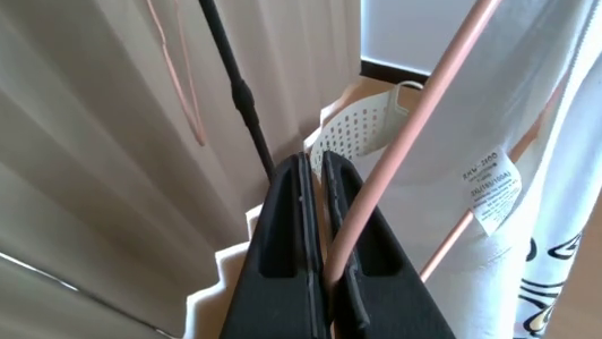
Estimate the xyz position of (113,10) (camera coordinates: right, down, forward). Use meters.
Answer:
(-0.333, -0.281, 0.649)

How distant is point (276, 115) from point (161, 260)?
57.0cm

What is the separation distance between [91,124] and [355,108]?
2.582 ft

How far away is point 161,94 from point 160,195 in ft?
0.836

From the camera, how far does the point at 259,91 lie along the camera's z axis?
109.2 cm

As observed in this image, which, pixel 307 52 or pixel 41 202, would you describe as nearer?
pixel 41 202

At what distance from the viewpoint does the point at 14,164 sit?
59.9 cm

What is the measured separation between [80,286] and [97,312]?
0.349 ft

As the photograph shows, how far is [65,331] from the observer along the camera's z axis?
78.9 centimetres

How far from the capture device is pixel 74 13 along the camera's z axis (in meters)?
0.600

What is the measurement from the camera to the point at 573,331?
3.454 ft

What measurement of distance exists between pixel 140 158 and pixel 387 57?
120.1cm

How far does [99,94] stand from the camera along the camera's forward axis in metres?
0.685

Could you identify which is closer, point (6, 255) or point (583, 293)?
point (6, 255)

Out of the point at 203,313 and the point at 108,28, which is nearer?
the point at 108,28

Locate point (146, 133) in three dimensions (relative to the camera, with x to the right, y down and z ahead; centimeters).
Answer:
(-34.1, -8.0, 80.3)

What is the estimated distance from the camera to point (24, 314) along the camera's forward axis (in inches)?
27.29

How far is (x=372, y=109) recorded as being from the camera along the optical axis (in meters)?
1.227

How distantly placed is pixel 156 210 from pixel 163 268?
200 millimetres

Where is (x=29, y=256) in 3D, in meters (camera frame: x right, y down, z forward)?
(-0.510, 0.164, 0.665)

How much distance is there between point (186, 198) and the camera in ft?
3.238
